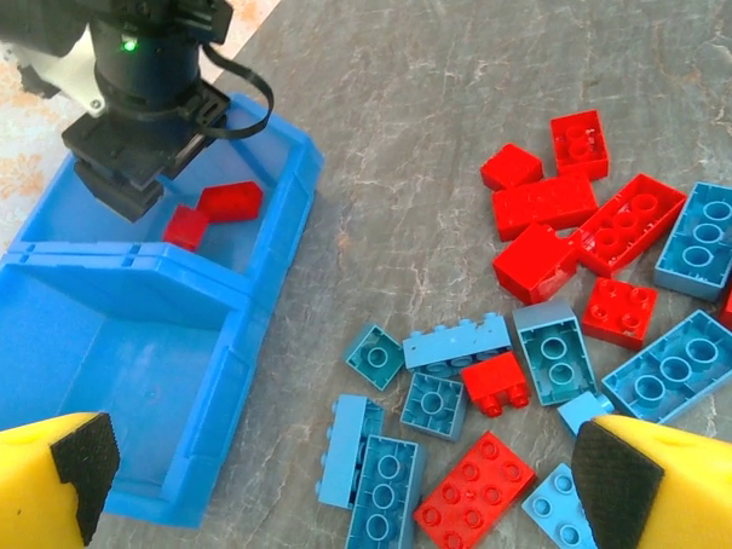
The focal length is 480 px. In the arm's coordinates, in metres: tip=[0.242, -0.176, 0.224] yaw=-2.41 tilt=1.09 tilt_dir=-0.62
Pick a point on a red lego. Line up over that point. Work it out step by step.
Red lego: at (488, 479)
Going straight down, the gripper lands at: (501, 523)
Offset right in the picture ≈ -0.003 m
Offset up in the picture ≈ 0.021 m
Picture right, in the arm's axes = (cos(yaw), sin(yaw)) = (cos(-2.41), sin(-2.41)) = (-0.744, -0.668)
Picture up, in the arm's axes = (-sin(yaw), cos(yaw)) = (0.668, -0.744)
Move = offset right * picture right + offset up * picture up = -0.003 * (-0.744, -0.668) + 0.021 * (0.668, -0.744) = (0.016, -0.014) m
Goal = tip + move = (0.242, -0.176) + (0.016, -0.014) = (0.258, -0.190) m
Length of the move = sqrt(0.016^2 + (-0.014)^2) = 0.021 m
Lined up to begin with (within 0.02 m)? 0.021 >= 0.02, so no
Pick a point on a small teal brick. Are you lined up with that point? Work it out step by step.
Small teal brick: at (434, 406)
Going straight down, the gripper lands at: (501, 523)
Offset right in the picture ≈ -0.028 m
Offset up in the picture ≈ 0.066 m
Picture right, in the arm's axes = (cos(yaw), sin(yaw)) = (cos(-2.41), sin(-2.41)) = (-0.744, -0.668)
Picture up, in the arm's axes = (-sin(yaw), cos(yaw)) = (0.668, -0.744)
Move = offset right * picture right + offset up * picture up = -0.028 * (-0.744, -0.668) + 0.066 * (0.668, -0.744) = (0.065, -0.030) m
Goal = tip + move = (0.242, -0.176) + (0.065, -0.030) = (0.307, -0.206) m
Length of the move = sqrt(0.065^2 + (-0.030)^2) = 0.072 m
Lined up (within 0.02 m)? 0.072 >= 0.02, so no
